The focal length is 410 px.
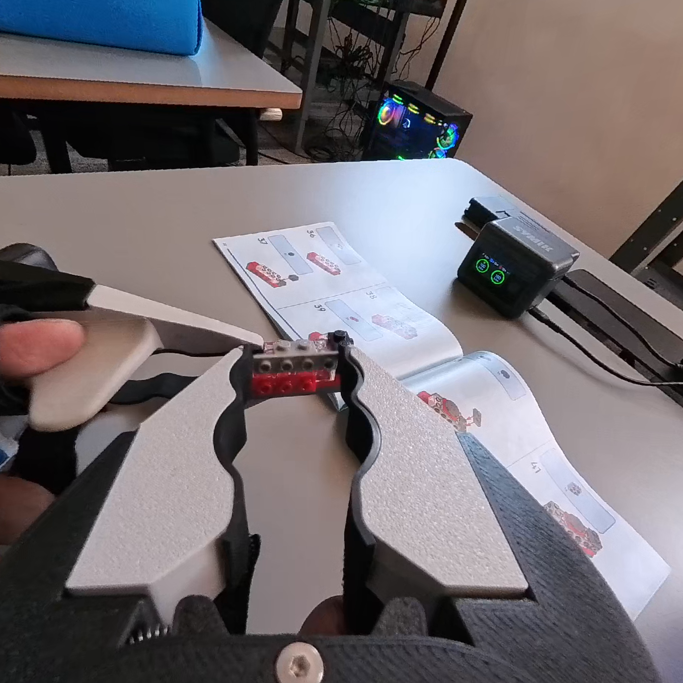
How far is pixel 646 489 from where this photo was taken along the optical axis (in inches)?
11.54

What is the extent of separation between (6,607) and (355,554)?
0.057 meters

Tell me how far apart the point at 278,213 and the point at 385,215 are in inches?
5.07

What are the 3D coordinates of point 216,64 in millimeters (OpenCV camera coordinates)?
(-285, -605, 957)

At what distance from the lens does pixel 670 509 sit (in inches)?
11.29

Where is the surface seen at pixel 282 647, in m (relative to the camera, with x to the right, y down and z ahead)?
(-0.008, 0.040, 0.048)

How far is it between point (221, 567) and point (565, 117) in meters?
2.959

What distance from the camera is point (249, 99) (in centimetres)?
90.9

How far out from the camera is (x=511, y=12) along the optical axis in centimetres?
256.7

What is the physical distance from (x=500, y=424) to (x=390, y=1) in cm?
272.3

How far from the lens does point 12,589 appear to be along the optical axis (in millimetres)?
53

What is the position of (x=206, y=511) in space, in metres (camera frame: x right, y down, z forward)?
(-0.025, 0.032, 0.070)

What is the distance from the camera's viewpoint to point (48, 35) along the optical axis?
786mm

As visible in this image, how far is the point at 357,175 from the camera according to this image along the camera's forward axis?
53.6 centimetres

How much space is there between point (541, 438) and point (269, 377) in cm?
21.7

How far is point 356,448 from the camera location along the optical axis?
10.9 centimetres

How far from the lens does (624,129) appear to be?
2308 mm
